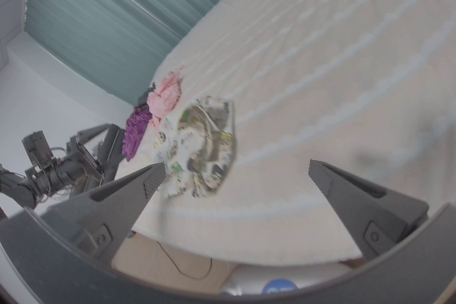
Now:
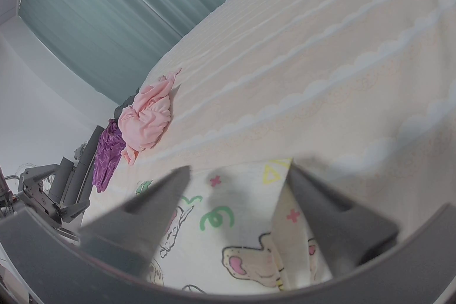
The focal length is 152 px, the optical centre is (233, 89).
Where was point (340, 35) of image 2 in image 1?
[250, 42]
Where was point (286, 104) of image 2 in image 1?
[225, 74]
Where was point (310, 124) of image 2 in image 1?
[230, 79]
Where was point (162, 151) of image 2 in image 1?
[177, 110]
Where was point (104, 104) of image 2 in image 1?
[116, 104]
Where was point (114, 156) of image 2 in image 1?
[140, 130]
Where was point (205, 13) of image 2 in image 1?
[199, 16]
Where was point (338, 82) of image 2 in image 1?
[241, 63]
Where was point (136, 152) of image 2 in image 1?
[160, 118]
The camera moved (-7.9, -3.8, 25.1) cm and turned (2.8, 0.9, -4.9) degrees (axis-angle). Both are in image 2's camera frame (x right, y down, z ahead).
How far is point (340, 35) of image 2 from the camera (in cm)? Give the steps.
Same point in image 1: (250, 42)
Lens distortion: too large to triangulate
Depth ≈ 15.3 cm
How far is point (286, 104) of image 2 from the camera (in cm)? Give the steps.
Same point in image 1: (225, 74)
Lens distortion: small
Corrected for the turn = (225, 74) rotated by (-2.8, -0.9, 4.9) degrees = (224, 81)
Parallax in x = 224 − 286 = -62 px
Pixels from centre = 224 − 233 = -9 px
Depth = (focal length × move right − pixels from centre × move ahead) ÷ parallax = (152 × (-7.9) − (-9) × 25.1) ÷ (-62) = (-1200.8 − (-225.9)) ÷ (-62) = -974.9 ÷ (-62) = 15.7 cm
